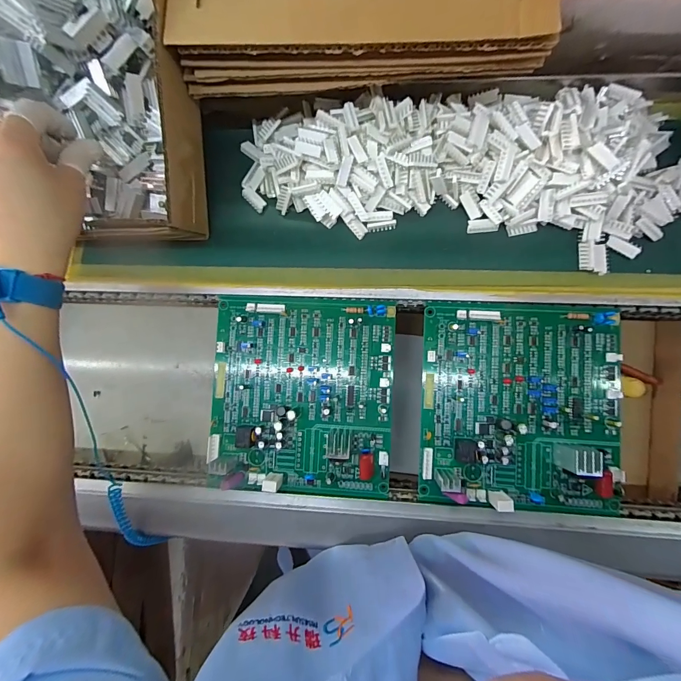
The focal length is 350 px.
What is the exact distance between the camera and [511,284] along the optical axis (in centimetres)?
32.7

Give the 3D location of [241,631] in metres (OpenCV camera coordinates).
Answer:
(-0.063, 0.186, 0.221)

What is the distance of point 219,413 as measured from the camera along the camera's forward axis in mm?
347

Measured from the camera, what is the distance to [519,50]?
248 millimetres

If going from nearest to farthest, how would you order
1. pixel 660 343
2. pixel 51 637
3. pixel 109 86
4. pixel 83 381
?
pixel 51 637 < pixel 109 86 < pixel 660 343 < pixel 83 381

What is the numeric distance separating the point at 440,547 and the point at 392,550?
0.04 metres

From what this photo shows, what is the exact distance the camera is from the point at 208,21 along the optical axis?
25.7cm

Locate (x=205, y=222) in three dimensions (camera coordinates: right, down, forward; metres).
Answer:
(-0.132, -0.115, 0.339)

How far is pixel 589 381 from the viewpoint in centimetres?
32.0

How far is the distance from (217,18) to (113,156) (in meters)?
0.16

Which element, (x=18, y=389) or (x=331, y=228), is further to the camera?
(x=331, y=228)

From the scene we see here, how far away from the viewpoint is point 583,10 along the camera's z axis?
299mm

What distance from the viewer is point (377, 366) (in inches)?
13.23

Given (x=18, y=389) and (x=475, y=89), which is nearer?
(x=18, y=389)

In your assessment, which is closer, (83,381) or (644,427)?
(644,427)

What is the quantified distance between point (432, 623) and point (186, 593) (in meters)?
0.59

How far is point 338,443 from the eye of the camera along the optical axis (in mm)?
336

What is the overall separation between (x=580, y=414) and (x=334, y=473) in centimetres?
23.6

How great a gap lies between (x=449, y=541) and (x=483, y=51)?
1.186 ft

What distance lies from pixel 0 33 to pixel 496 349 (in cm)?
49.3

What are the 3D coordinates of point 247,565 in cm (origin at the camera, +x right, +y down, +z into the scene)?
(-19.9, 47.9, 73.7)

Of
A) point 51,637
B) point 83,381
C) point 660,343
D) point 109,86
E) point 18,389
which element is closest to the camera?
point 51,637

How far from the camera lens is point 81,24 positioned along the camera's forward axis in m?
0.27
